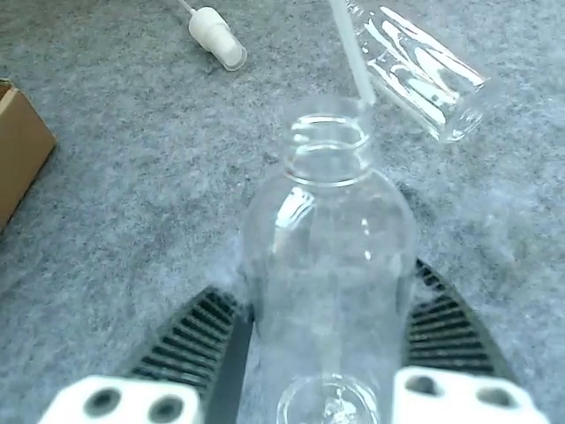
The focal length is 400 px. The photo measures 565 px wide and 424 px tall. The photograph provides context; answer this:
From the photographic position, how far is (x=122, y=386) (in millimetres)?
76

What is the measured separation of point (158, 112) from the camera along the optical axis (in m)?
0.241

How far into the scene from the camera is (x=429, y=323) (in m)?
0.097

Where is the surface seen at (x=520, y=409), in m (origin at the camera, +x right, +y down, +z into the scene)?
(0.041, 0.034, 0.069)

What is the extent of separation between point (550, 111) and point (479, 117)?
4.6 centimetres

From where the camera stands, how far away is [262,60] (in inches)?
10.32

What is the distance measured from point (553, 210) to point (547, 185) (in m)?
0.016

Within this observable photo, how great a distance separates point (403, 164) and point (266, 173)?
0.075m

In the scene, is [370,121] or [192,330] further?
[370,121]

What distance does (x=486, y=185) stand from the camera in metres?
0.208

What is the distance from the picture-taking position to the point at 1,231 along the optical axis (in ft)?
0.660

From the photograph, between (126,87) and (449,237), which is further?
(126,87)

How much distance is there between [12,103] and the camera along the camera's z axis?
0.192 metres

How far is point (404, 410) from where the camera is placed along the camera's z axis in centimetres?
6.9

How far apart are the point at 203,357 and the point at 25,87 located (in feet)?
0.812

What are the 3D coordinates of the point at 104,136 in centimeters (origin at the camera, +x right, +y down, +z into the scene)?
(-10.3, -4.4, 23.3)

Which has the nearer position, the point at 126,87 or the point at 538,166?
the point at 538,166
